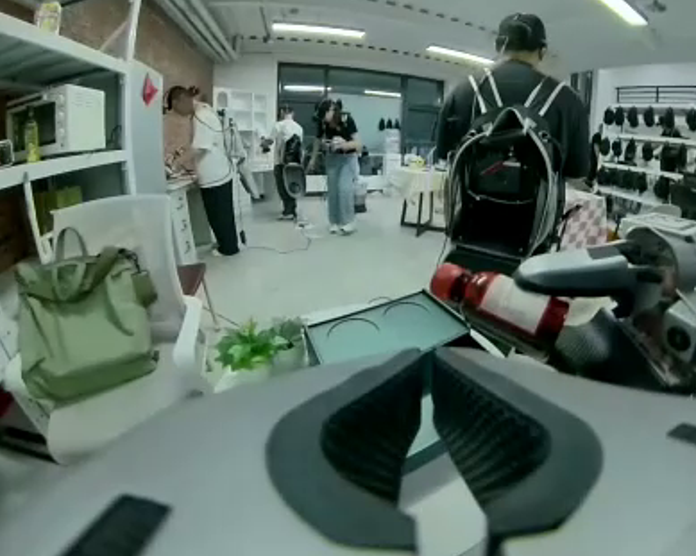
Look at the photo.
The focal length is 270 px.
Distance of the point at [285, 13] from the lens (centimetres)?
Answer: I'd estimate 261.3 cm.
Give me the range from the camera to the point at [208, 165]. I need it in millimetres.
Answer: Close to 2158 mm.
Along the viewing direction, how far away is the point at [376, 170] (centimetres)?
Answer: Its depth is about 501.4 cm.
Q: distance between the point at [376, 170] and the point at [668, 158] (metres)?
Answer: They're about 4.740 m apart.
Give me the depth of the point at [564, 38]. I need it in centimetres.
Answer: Estimated at 197.4 cm.
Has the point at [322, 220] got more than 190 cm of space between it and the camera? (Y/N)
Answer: Y.
